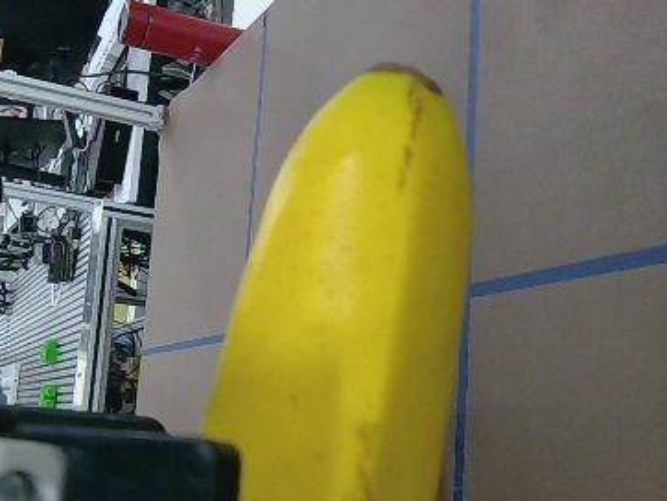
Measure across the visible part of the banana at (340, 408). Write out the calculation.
Actual span ≈ 3.9 cm
Edges: (215, 391), (449, 423)
Span in pixels = √((449 − 215)² + (423 − 391)²) = 236 px
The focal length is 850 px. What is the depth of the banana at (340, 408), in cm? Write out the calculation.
Distance from the camera = focal length × actual span ÷ span in pixels = 850 × 3.9 ÷ 236 = 14.0 cm
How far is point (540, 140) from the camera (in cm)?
55.5
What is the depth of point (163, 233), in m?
1.321
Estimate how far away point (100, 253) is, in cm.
193.3
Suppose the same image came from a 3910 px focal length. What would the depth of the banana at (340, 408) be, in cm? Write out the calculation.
Distance from the camera = focal length × actual span ÷ span in pixels = 3910 × 3.9 ÷ 236 = 64.6 cm
